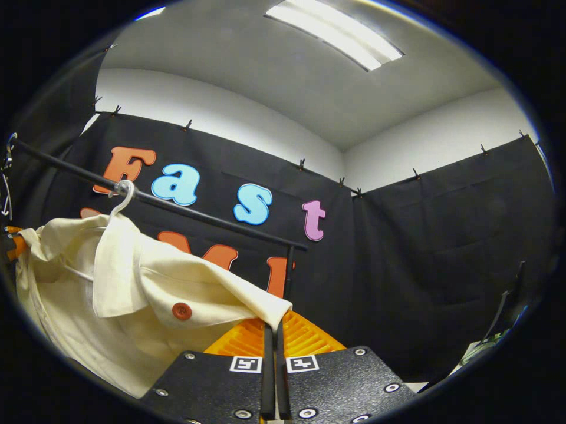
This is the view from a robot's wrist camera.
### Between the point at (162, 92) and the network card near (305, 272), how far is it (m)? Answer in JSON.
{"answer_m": null}

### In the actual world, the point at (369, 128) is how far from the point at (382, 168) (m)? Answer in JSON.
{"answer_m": 0.765}

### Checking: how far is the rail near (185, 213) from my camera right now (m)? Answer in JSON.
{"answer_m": 0.326}

